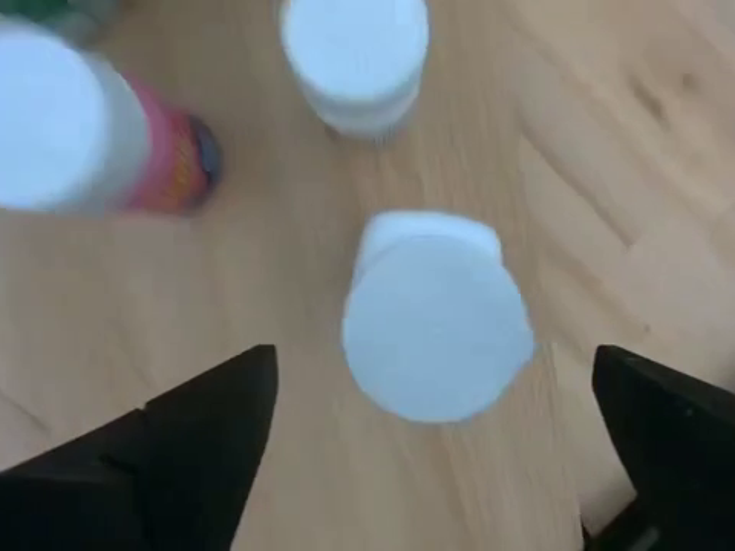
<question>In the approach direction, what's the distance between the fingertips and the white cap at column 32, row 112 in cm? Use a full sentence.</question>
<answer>Ignoring sideways offset, the white cap at column 32, row 112 is ahead of the fingertips along the gripper's axis by 1.1 centimetres.</answer>
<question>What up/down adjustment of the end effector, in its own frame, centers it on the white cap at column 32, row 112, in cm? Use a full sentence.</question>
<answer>The up/down offset of the white cap at column 32, row 112 from the tool axis, in the gripper's frame, is 5.2 centimetres up.</answer>
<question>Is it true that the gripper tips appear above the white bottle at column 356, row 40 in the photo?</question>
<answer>No.</answer>
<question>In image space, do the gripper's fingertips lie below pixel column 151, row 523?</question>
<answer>No.</answer>
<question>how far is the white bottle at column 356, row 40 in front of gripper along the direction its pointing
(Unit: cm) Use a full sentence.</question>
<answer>The approach-axis offset between the TCP and the white bottle at column 356, row 40 is 2.7 centimetres.</answer>
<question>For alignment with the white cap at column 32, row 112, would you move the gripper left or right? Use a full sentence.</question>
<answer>The lateral correction needed for the white cap at column 32, row 112 is to the left.</answer>
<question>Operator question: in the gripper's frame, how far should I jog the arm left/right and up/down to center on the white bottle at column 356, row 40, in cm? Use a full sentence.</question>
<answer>Aligning the claw with the white bottle at column 356, row 40 in the tool frame takes 1.9 centimetres to the left and 6.7 centimetres up.</answer>
